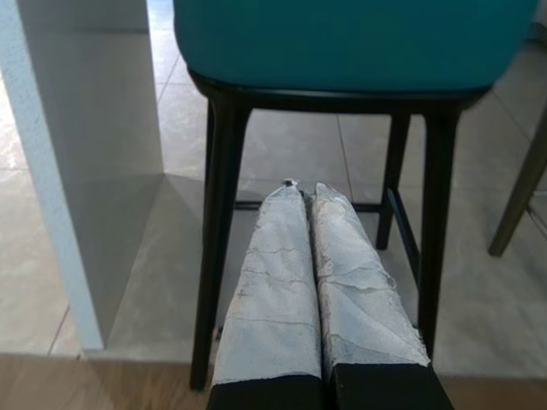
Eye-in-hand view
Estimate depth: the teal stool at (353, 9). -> 51.0cm
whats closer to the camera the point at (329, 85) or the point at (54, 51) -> the point at (329, 85)
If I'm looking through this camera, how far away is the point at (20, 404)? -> 85.9cm
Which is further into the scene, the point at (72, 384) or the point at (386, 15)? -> the point at (72, 384)
